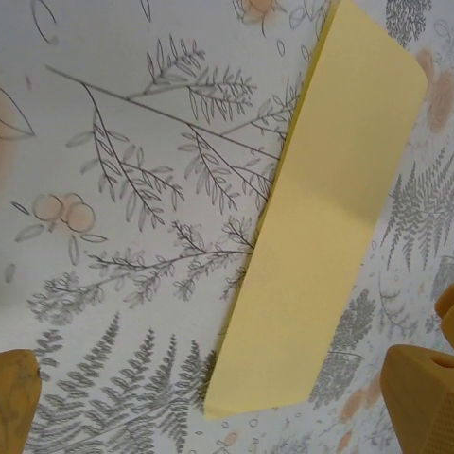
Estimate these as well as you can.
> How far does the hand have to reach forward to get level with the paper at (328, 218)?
4.5 inches along the approach axis.
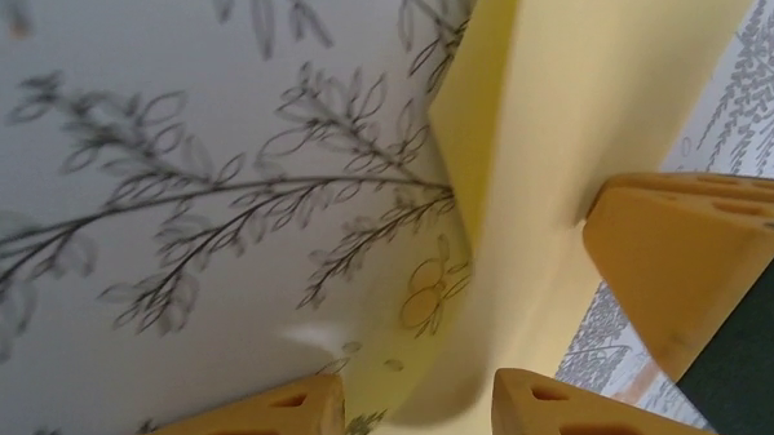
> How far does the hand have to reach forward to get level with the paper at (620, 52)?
1.6 inches along the approach axis.
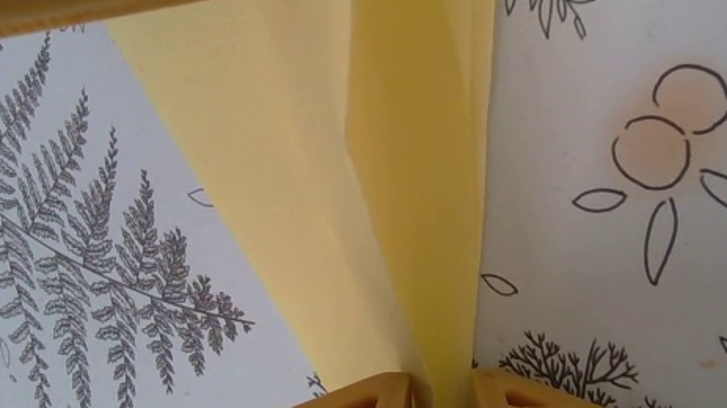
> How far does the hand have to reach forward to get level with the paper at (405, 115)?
0.7 inches along the approach axis.
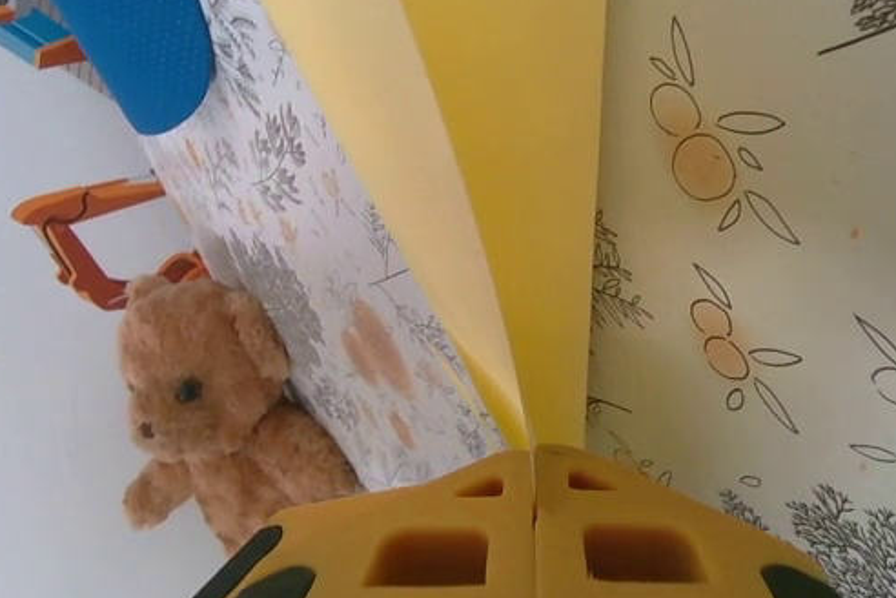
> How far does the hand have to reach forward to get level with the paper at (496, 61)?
1.3 inches along the approach axis.
